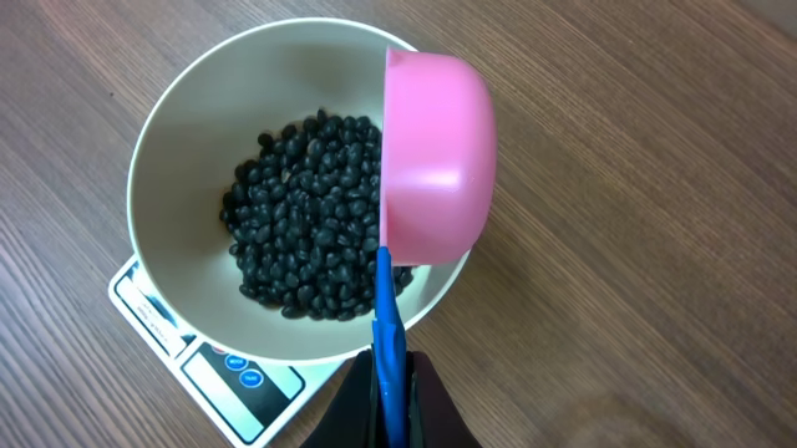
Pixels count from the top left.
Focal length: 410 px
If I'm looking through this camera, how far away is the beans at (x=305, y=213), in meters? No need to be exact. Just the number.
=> 0.22
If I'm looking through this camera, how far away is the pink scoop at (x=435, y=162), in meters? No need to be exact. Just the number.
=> 0.12
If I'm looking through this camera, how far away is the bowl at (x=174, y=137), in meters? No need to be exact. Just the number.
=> 0.21
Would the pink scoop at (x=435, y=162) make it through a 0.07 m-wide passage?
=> yep
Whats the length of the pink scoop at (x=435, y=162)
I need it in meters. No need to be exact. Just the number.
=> 0.07
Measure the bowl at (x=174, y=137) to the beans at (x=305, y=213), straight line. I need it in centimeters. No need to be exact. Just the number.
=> 8
